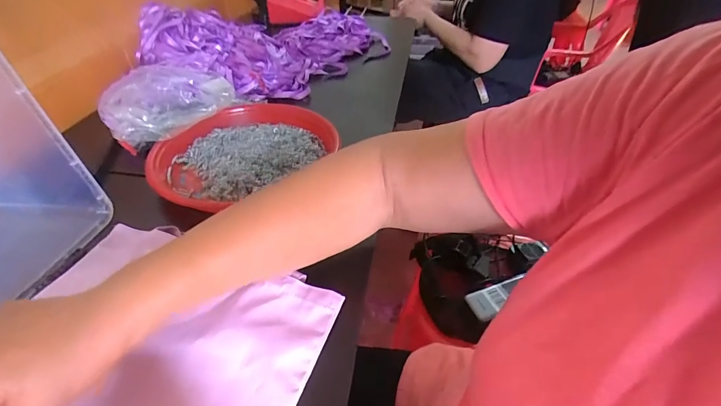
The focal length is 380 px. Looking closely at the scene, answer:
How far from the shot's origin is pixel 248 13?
3.587 ft

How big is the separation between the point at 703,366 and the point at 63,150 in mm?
503

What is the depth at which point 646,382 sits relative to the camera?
0.572 ft

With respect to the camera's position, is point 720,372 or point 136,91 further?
point 136,91

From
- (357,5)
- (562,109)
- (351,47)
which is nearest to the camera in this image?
(562,109)

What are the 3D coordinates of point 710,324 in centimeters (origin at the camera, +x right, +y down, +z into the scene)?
(14.6, 5.1, 16.0)

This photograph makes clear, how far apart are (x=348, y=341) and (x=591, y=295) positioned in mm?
1165

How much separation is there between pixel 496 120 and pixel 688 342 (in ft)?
0.521

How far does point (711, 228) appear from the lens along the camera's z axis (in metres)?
0.167

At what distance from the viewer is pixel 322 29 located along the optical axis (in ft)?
2.919

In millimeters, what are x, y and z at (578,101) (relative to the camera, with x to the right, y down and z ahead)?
(126, -59, 221)

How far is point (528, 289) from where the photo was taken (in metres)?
0.250

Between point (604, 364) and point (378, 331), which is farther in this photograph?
point (378, 331)

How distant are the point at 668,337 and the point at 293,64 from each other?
0.653 meters

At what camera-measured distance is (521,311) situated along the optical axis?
24.8 centimetres

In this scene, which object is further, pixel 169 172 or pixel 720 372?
pixel 169 172

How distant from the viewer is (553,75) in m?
1.812

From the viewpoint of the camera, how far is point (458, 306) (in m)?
0.630

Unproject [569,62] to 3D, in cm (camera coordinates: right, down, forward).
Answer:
(98.0, -66.2, 179.9)

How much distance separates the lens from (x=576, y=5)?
1.949 meters

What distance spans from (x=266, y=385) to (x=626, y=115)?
0.282 metres

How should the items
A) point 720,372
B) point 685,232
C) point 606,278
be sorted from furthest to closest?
point 606,278, point 685,232, point 720,372

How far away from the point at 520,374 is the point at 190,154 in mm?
463
